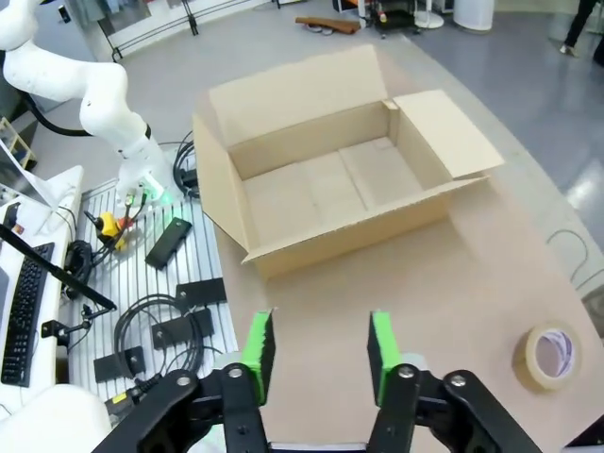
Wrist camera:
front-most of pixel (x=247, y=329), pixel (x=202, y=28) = Pixel (x=247, y=329).
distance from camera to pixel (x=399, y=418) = 0.08 m.
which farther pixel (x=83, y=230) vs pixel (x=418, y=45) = Pixel (x=418, y=45).
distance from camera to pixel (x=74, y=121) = 2.74 m.
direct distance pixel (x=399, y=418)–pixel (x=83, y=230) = 1.12 m.
